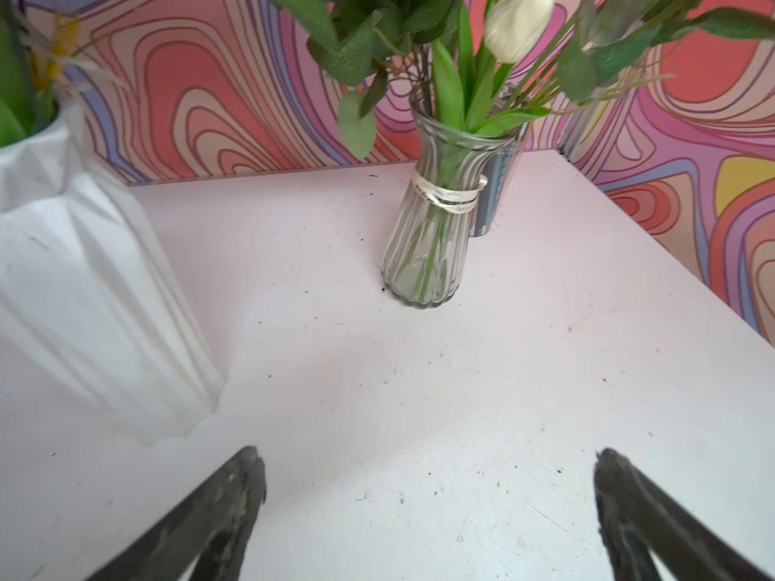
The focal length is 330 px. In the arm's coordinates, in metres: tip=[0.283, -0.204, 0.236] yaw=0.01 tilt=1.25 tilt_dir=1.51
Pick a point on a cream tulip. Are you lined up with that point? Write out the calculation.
Cream tulip: pixel (518, 17)
Spot straight below the gripper: (356, 564)
Offset right in the image: about 0.038 m
Offset up in the image: about 0.196 m
Image right, in the arm's axes = (cos(yaw), sin(yaw)) = (cos(0.01), sin(0.01)) = (1.000, 0.010)
Image up, in the arm's axes = (-sin(yaw), cos(yaw)) = (-0.010, 1.000)
Move = offset right * image right + offset up * image up = 0.038 * (1.000, 0.010) + 0.196 * (-0.010, 1.000) = (0.036, 0.196) m
New position = tip + move = (0.283, -0.204) + (0.036, 0.196) = (0.319, -0.008) m
Length of the move = sqrt(0.036^2 + 0.196^2) = 0.199 m
Lined up (within 0.02 m)? 0.199 >= 0.02, so no
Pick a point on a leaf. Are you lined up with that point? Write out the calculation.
Leaf: pixel (727, 22)
Spot straight below the gripper: (356, 564)
Offset right in the image: about 0.124 m
Offset up in the image: about 0.159 m
Image right, in the arm's axes = (cos(yaw), sin(yaw)) = (cos(0.01), sin(0.01)) = (1.000, 0.010)
Image up, in the arm's axes = (-sin(yaw), cos(yaw)) = (-0.010, 1.000)
Move = offset right * image right + offset up * image up = 0.124 * (1.000, 0.010) + 0.159 * (-0.010, 1.000) = (0.122, 0.160) m
New position = tip + move = (0.283, -0.204) + (0.122, 0.160) = (0.405, -0.044) m
Length of the move = sqrt(0.122^2 + 0.160^2) = 0.201 m
Lined up (within 0.02 m)? 0.201 >= 0.02, so no
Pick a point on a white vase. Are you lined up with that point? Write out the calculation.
White vase: pixel (57, 266)
Spot straight below the gripper: (356, 564)
Offset right in the image: about -0.153 m
Offset up in the image: about 0.073 m
Image right, in the arm's axes = (cos(yaw), sin(yaw)) = (cos(0.01), sin(0.01)) = (1.000, 0.010)
Image up, in the arm's axes = (-sin(yaw), cos(yaw)) = (-0.010, 1.000)
Move = offset right * image right + offset up * image up = -0.153 * (1.000, 0.010) + 0.073 * (-0.010, 1.000) = (-0.154, 0.071) m
New position = tip + move = (0.283, -0.204) + (-0.154, 0.071) = (0.129, -0.133) m
Length of the move = sqrt((-0.154)^2 + 0.071^2) = 0.170 m
Lined up (within 0.02 m)? 0.170 >= 0.02, so no
